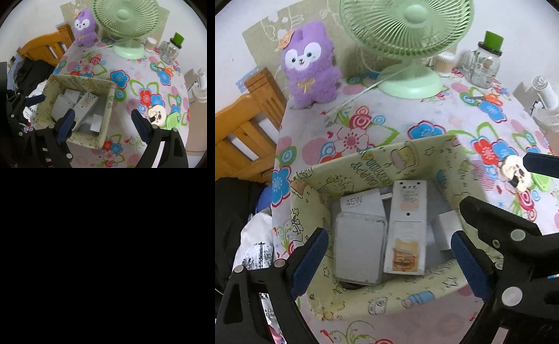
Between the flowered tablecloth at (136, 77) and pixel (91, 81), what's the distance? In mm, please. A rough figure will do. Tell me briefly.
They're about 185 millimeters apart.
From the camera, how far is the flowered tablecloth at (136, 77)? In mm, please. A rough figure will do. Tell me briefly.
The depth is 290 millimeters.
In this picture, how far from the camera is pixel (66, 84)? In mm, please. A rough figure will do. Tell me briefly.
239 millimeters, roughly.
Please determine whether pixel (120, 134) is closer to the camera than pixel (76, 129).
no
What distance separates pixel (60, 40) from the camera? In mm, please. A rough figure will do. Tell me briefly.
Pixel (60, 40) sits about 423 millimeters away.
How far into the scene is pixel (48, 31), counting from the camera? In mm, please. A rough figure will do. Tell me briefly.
It's 375 millimeters away.
